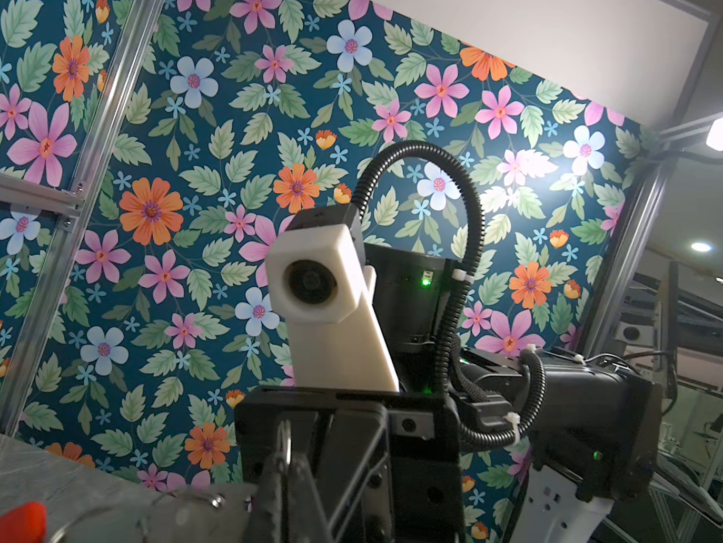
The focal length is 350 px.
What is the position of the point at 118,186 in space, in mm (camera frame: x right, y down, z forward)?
(-451, -148, 580)

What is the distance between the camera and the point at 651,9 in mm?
861

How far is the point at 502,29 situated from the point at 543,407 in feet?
2.373

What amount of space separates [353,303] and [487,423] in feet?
0.512

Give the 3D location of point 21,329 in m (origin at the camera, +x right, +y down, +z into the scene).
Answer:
(-0.600, 0.096, 0.516)

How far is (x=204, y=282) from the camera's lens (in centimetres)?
63.1

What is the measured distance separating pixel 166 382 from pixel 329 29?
27.65 inches

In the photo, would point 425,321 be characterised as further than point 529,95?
No

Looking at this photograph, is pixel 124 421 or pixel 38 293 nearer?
pixel 38 293

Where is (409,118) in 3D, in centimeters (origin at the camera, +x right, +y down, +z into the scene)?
(8.2, -27.6, 71.8)

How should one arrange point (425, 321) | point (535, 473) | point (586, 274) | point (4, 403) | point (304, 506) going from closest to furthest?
point (304, 506) → point (425, 321) → point (535, 473) → point (4, 403) → point (586, 274)

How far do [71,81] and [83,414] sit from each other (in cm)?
54.8

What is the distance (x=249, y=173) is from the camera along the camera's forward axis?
643mm

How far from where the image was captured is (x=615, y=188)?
0.840 metres

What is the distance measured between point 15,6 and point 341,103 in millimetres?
493

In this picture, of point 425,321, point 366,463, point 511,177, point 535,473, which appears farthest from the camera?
point 511,177

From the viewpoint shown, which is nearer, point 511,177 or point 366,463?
point 366,463

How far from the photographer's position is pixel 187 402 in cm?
63.2

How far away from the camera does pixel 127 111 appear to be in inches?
22.80

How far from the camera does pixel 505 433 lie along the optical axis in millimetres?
261

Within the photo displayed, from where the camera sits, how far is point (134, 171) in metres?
0.587

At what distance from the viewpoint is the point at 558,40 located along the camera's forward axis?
2.652 feet

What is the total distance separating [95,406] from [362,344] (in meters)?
0.688
